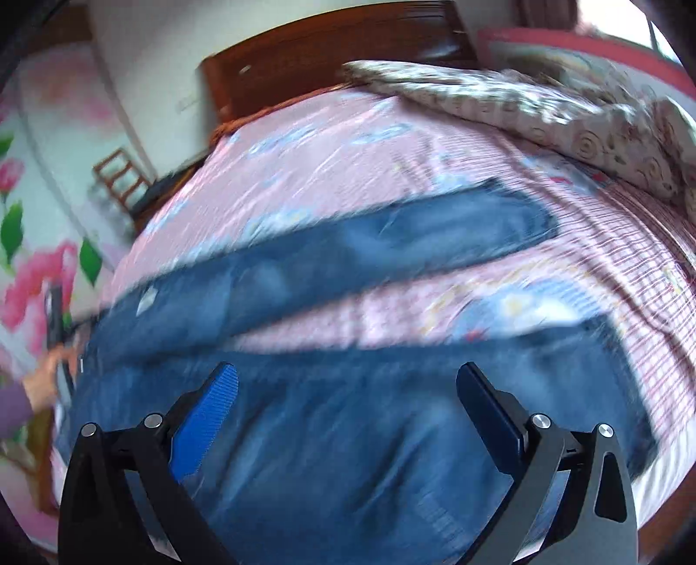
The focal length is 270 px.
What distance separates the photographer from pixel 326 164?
51.5 centimetres

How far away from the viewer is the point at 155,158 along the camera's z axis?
5.107ft

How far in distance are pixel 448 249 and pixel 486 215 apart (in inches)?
2.96

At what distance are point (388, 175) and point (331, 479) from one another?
0.420 metres

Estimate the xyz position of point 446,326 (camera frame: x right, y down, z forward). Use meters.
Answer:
(0.080, 0.029, 0.209)

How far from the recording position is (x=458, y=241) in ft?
0.800

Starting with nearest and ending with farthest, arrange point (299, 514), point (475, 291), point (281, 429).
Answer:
point (299, 514) < point (281, 429) < point (475, 291)

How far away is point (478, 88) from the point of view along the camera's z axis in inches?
20.85

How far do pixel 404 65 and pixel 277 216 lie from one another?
118.1cm

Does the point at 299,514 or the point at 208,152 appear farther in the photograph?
the point at 208,152

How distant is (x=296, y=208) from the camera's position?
0.413 metres

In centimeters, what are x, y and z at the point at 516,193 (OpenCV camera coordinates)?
(21.9, -12.8, 28.6)

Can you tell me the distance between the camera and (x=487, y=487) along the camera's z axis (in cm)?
11.8

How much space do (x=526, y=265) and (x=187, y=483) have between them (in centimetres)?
37.6

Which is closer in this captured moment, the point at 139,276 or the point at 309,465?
the point at 309,465

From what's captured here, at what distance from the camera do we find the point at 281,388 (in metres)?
0.204

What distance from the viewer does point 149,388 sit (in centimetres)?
23.7
